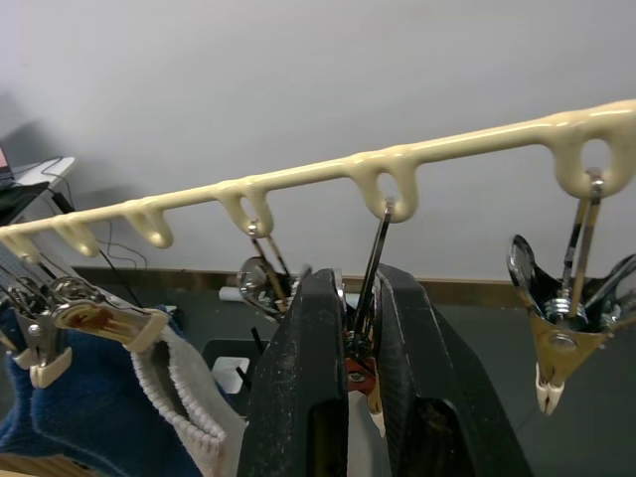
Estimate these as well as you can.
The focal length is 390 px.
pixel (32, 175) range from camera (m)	0.935
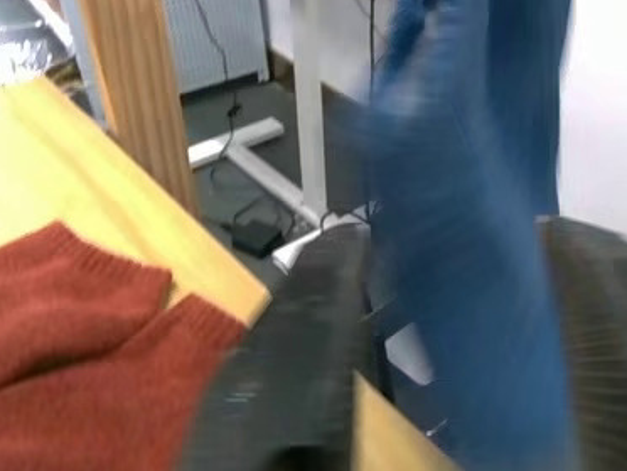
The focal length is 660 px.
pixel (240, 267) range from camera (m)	0.336
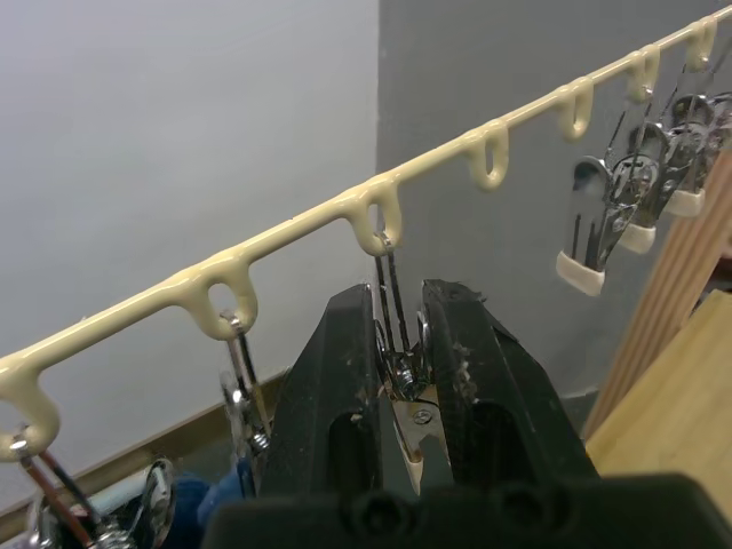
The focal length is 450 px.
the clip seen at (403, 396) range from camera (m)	0.098
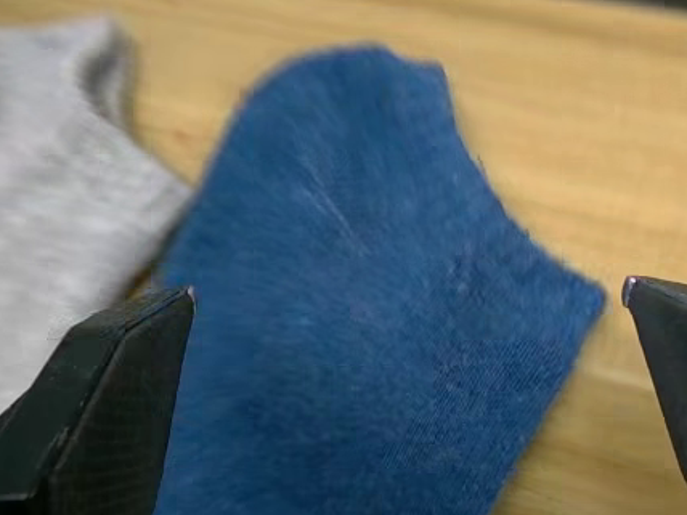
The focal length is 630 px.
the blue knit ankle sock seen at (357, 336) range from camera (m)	0.130
